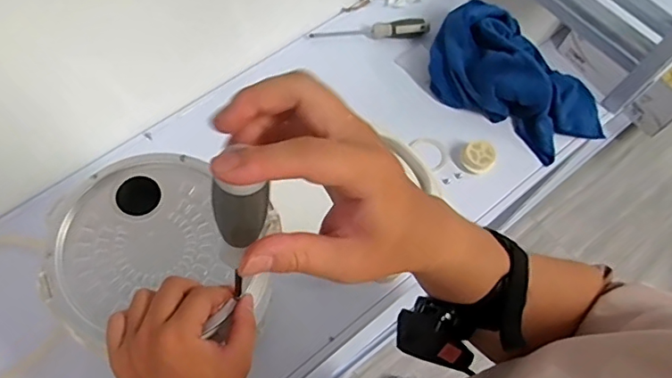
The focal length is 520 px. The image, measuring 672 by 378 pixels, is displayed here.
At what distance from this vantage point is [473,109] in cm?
81.1

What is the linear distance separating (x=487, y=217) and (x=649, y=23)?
13.80 inches

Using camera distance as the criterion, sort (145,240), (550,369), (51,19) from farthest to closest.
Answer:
1. (51,19)
2. (145,240)
3. (550,369)

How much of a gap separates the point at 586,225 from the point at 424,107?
1.365 meters

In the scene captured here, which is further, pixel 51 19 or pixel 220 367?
pixel 51 19

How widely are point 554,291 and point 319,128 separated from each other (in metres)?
0.240

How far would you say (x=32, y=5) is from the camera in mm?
702

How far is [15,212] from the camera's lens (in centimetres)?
68.2

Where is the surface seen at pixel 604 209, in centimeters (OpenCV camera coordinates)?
(93.8, 7.7, 193.1)

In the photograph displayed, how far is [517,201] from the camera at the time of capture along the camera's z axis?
84.6 centimetres

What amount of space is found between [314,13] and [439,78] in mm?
247

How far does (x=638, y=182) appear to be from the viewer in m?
1.946

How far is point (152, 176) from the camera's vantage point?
485 millimetres

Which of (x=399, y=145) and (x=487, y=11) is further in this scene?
(x=487, y=11)

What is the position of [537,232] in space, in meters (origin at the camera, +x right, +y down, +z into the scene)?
(0.717, 0.160, 1.936)

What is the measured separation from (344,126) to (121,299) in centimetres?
27.7

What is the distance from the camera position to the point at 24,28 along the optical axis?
704 mm

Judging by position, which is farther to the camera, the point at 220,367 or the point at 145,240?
the point at 145,240

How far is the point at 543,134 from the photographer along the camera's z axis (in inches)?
31.18

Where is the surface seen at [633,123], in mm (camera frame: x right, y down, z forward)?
(1024, -221, 1939)

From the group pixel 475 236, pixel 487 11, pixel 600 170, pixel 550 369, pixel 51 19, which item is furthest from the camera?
pixel 600 170

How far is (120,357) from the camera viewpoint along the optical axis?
38.3 centimetres

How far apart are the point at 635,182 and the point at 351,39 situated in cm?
151.6
